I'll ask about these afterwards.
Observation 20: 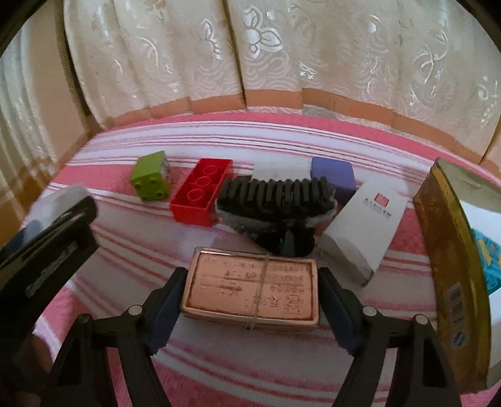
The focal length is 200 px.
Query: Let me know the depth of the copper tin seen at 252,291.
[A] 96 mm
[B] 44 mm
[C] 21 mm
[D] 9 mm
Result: [A]
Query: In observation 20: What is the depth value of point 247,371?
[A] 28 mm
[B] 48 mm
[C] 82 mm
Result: [C]
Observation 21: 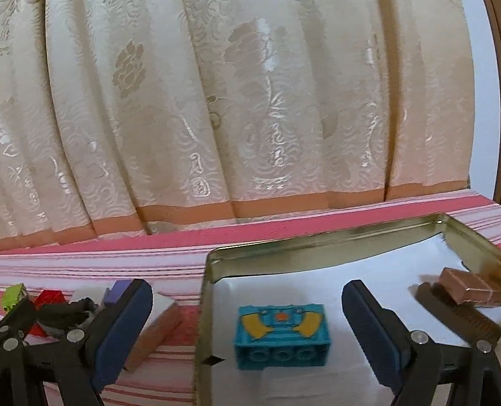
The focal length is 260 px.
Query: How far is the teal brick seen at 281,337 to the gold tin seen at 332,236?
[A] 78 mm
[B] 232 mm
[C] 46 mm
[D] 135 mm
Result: [D]
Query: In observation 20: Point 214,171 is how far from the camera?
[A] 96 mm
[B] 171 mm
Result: [B]
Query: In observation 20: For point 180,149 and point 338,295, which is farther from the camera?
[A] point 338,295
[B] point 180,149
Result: [B]
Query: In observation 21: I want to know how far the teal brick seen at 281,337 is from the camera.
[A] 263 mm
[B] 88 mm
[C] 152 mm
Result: [C]
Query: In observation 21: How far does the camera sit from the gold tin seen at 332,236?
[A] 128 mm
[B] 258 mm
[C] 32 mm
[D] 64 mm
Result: [B]
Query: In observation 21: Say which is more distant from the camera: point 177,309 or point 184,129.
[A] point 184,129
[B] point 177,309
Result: [A]
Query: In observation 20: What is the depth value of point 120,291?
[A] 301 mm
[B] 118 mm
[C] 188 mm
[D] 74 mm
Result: [B]
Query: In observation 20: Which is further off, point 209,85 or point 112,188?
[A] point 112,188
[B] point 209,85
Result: [B]
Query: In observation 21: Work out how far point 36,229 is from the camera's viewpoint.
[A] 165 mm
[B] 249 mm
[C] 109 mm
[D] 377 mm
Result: [D]
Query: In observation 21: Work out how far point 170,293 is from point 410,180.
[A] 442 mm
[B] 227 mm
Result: [A]
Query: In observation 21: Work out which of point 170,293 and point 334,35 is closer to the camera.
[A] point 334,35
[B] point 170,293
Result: [B]
